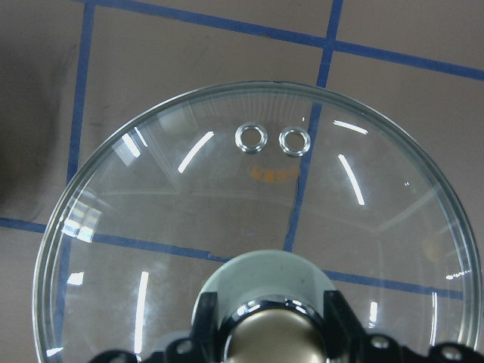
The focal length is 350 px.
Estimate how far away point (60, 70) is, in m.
0.341
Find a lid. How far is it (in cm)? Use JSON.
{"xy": [280, 192], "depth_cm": 33.7}
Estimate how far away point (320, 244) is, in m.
0.373
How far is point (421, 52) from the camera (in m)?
0.347
